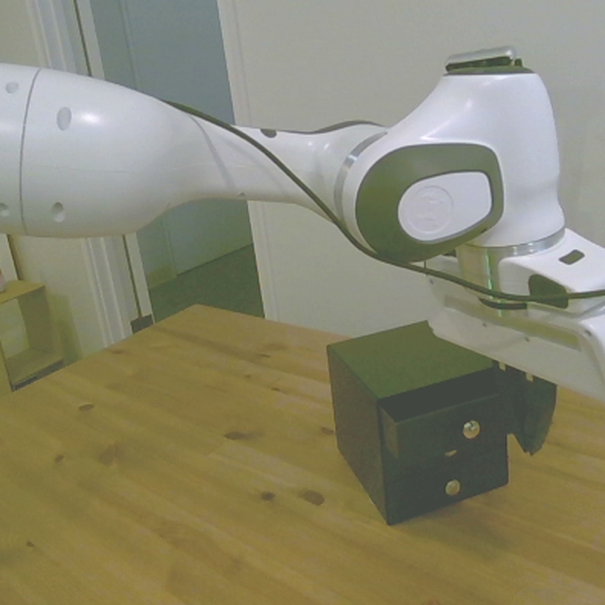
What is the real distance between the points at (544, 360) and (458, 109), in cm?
21.7
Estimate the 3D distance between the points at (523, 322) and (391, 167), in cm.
19.0
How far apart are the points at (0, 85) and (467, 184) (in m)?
0.301
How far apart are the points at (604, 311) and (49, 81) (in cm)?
40.5
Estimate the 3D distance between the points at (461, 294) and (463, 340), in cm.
4.8
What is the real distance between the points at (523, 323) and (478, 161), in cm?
16.1
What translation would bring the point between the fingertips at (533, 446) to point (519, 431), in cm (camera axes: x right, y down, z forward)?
-1.6, -1.7, -0.8
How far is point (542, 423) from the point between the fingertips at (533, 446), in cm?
3.8
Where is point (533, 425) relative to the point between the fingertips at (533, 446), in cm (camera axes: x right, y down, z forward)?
-1.1, -2.8, -2.6
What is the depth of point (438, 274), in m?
0.564
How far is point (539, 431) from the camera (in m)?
0.539
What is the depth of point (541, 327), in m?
0.482
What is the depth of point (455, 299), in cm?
55.9
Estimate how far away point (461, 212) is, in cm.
41.8
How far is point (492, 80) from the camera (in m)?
0.424
